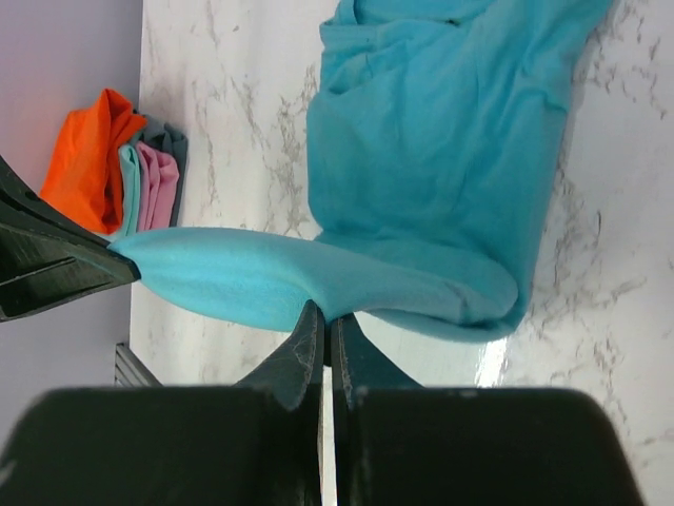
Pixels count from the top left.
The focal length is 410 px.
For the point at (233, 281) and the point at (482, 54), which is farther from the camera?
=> point at (482, 54)
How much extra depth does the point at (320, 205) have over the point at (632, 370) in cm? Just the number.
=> 13.3
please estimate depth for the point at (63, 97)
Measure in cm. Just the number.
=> 66.1
